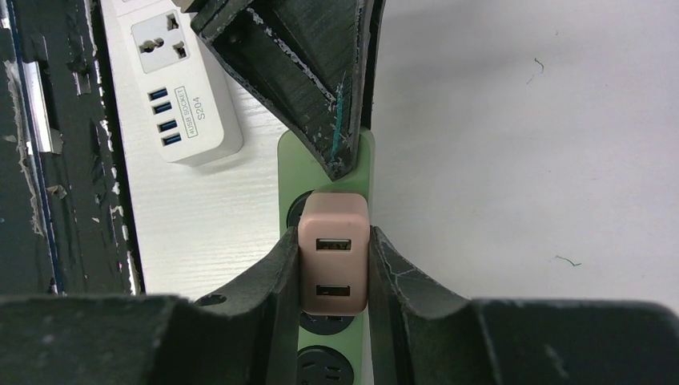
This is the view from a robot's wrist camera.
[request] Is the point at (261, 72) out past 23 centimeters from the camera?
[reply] No
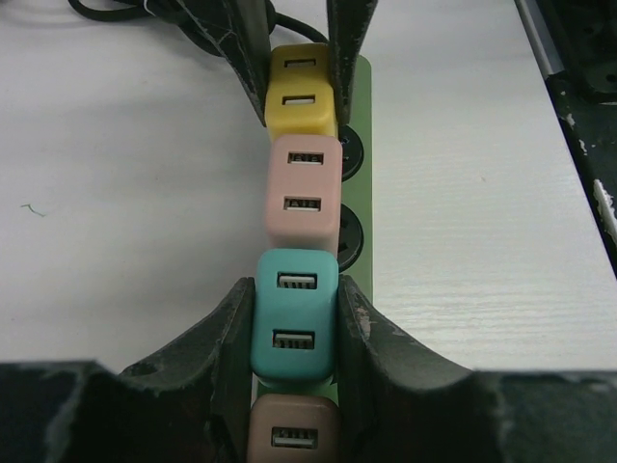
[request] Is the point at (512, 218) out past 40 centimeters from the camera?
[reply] No
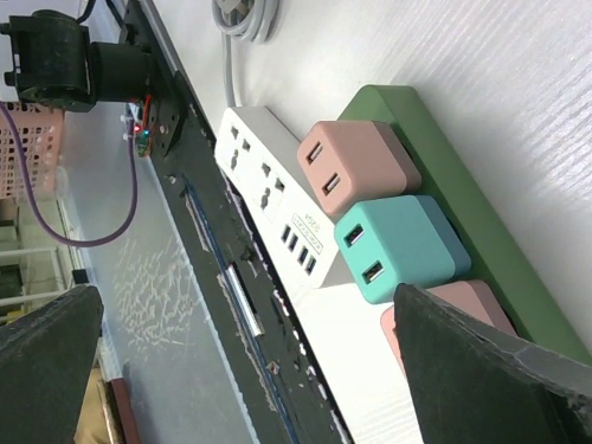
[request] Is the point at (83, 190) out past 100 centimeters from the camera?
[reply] No
